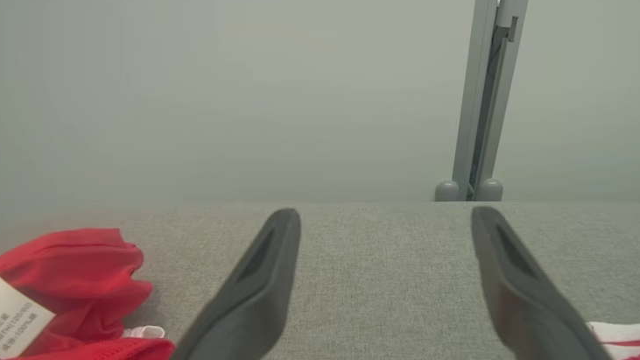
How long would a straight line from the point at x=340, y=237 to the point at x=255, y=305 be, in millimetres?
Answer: 296
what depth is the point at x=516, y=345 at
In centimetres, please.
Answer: 7.3
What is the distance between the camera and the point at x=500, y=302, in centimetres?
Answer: 7.8
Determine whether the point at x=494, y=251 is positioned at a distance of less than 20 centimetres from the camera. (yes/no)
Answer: yes
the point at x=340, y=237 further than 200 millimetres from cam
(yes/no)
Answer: yes
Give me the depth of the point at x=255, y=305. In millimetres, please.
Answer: 79
